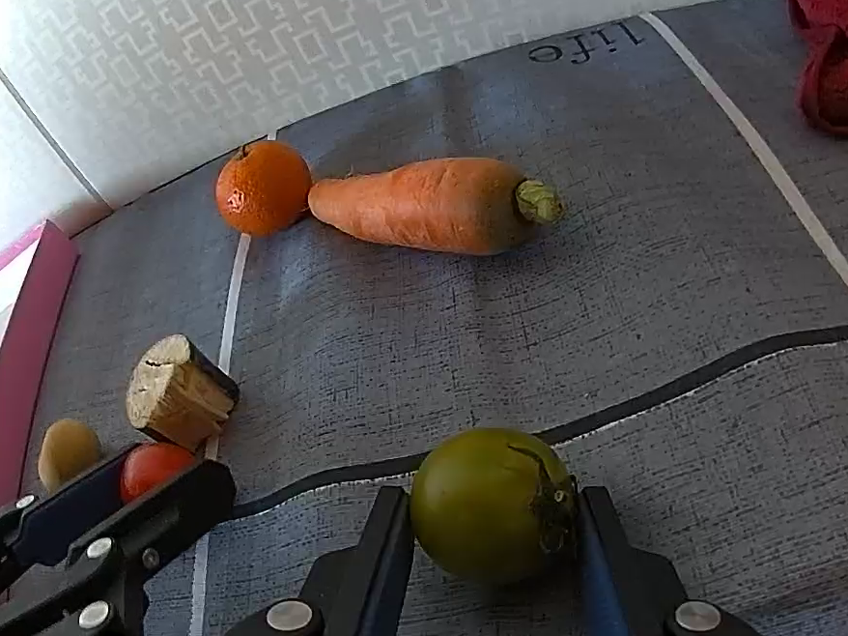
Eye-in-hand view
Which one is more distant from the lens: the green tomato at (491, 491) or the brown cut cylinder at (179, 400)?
the brown cut cylinder
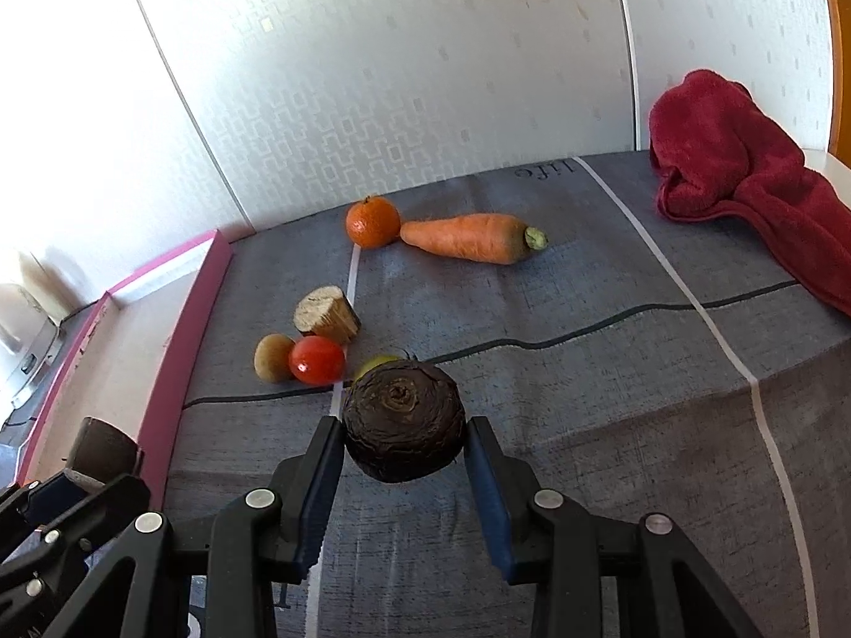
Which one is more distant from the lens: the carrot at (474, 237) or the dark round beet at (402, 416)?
the carrot
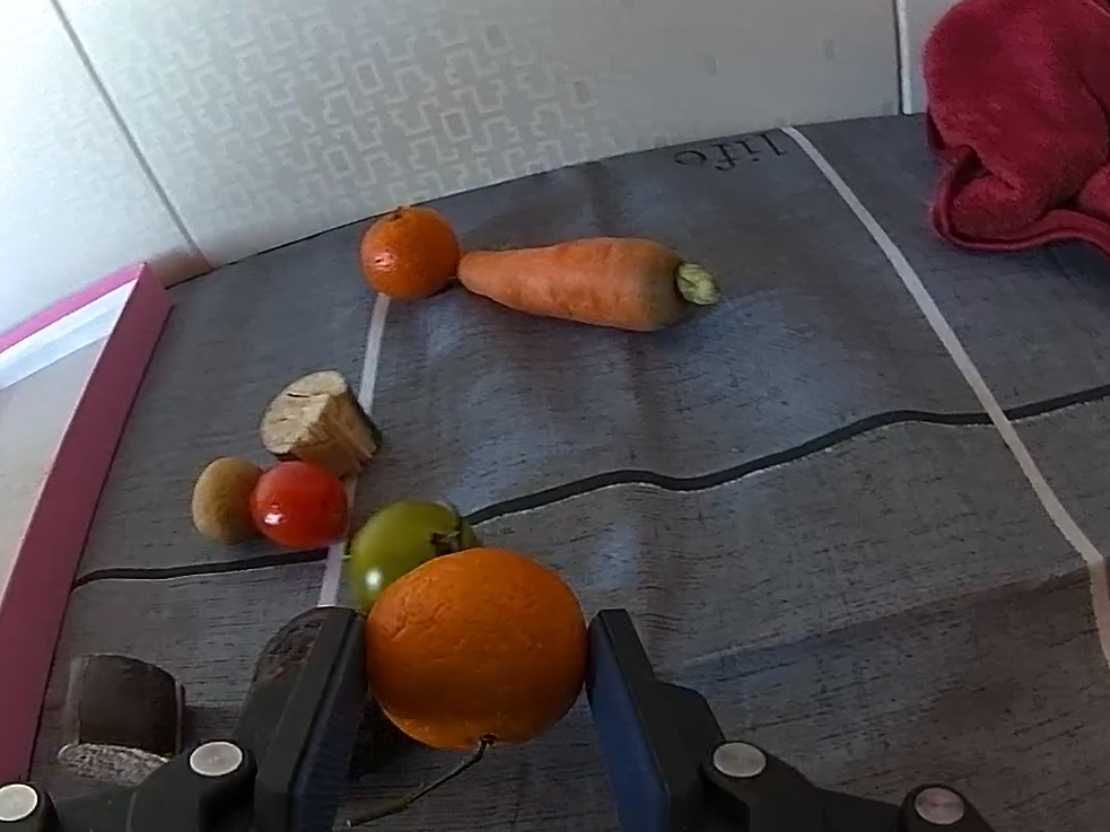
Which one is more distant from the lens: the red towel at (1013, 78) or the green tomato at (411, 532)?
the red towel
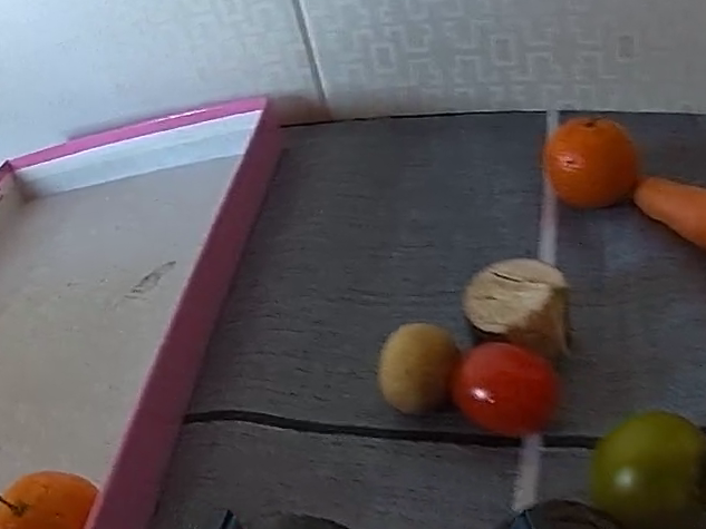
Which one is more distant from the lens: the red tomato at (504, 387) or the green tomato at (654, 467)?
the red tomato
